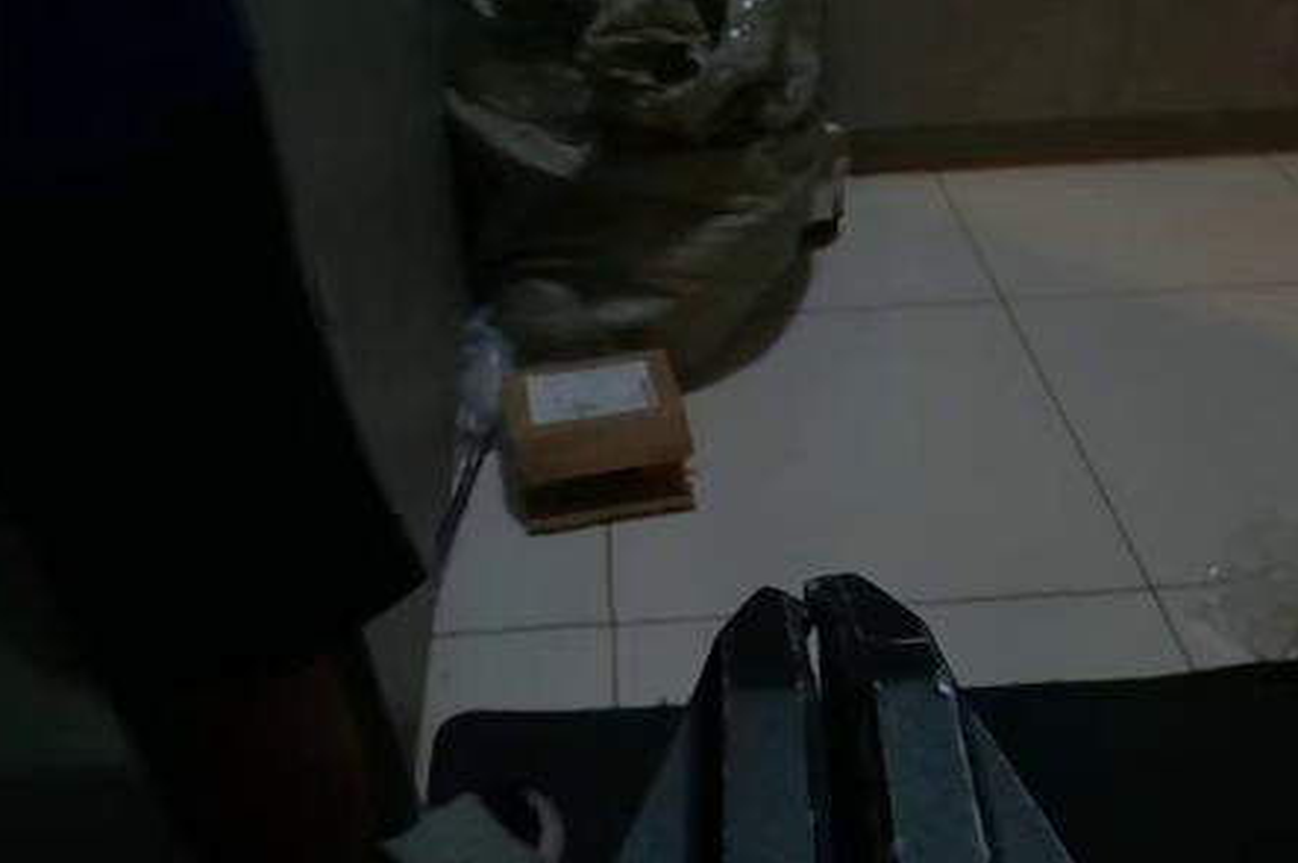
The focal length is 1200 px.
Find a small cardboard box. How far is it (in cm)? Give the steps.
Pixel: (594, 444)
Edge pixels: (505, 455), (688, 428)
Size in pixels = sqrt((688 - 505)^2 + (455 - 428)^2) = 185 px
True size: about 20.4 cm
Depth = focal length * true size / size in pixels = 1200 * 20.4 / 185 = 132.3 cm
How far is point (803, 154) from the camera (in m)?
1.52
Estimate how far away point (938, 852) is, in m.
0.07
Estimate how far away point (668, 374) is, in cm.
139.3
